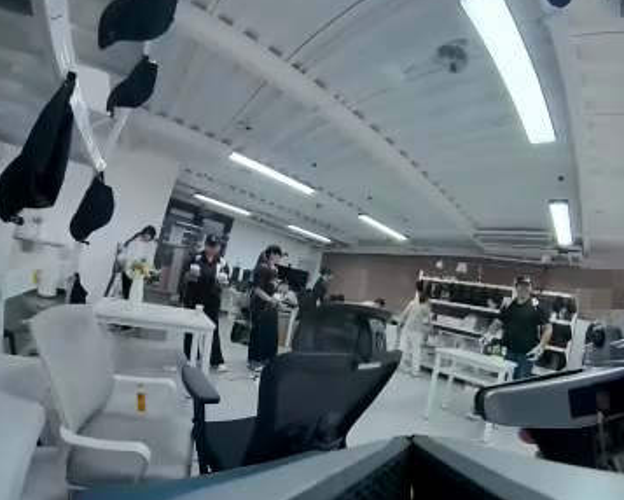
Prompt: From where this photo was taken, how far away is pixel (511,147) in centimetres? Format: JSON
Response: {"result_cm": 205}

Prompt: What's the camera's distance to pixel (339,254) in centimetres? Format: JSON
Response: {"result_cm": 525}

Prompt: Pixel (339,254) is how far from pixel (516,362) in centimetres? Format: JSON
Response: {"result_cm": 381}

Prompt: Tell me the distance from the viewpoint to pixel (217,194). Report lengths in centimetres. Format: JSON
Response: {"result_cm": 538}

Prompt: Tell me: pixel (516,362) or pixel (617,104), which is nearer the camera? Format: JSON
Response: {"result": "pixel (617,104)"}

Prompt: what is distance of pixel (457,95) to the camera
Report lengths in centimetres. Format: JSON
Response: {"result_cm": 183}

